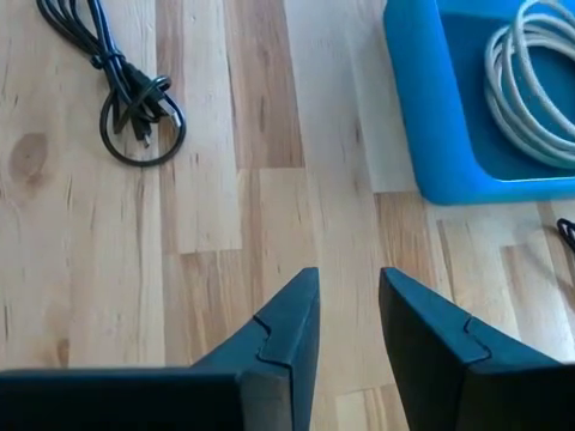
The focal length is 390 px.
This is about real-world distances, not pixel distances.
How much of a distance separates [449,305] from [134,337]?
176 mm

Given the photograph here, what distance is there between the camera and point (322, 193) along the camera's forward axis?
0.250 m

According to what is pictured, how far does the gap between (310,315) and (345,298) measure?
162 millimetres

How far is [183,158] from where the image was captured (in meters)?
0.238

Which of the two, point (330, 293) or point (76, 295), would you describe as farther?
point (330, 293)

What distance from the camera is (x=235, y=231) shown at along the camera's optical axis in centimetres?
23.2

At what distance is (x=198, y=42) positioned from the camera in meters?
0.262

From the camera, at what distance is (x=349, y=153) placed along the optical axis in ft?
0.857

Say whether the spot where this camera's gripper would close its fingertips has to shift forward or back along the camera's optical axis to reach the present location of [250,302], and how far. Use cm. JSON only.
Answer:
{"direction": "forward", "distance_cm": 11.4}

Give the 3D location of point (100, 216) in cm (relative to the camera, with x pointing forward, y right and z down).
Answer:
(21.9, -10.2, 0.0)

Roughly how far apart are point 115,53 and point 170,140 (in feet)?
0.194

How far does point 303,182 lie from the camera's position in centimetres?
24.9

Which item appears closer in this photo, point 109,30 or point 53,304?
point 53,304

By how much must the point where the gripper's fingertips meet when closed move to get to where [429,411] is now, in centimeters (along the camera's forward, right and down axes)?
(-3.8, 0.7, 1.8)

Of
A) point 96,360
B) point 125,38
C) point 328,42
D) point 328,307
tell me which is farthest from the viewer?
point 328,42

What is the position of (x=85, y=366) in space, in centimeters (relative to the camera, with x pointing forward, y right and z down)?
(20.5, -10.3, 7.7)

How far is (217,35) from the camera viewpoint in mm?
267

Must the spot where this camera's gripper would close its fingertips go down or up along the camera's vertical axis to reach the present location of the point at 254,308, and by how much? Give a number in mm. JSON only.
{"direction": "down", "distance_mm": 34}

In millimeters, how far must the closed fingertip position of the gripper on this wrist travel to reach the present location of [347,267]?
133

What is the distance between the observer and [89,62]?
9.56 inches

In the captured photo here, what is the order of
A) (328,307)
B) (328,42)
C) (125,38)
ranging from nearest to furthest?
(328,307)
(125,38)
(328,42)

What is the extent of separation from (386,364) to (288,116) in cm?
16.9

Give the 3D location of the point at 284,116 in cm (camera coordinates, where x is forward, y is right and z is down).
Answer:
(25.9, -0.1, -6.6)

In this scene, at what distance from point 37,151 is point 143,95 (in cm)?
6.5

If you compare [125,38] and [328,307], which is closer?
[328,307]

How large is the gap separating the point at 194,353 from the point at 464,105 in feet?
0.852

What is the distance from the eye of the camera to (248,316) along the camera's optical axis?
220mm
